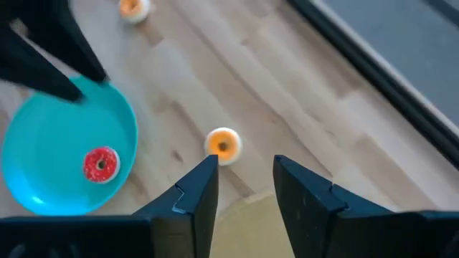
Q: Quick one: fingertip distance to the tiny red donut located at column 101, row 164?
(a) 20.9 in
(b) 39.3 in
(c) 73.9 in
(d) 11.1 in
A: d
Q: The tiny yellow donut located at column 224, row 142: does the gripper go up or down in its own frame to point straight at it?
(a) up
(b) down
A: b
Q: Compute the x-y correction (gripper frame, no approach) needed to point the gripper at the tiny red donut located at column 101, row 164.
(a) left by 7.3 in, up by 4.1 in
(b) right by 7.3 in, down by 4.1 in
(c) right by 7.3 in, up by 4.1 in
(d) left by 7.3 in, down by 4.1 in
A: d
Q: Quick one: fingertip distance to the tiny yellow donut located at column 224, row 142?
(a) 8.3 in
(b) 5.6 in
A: a
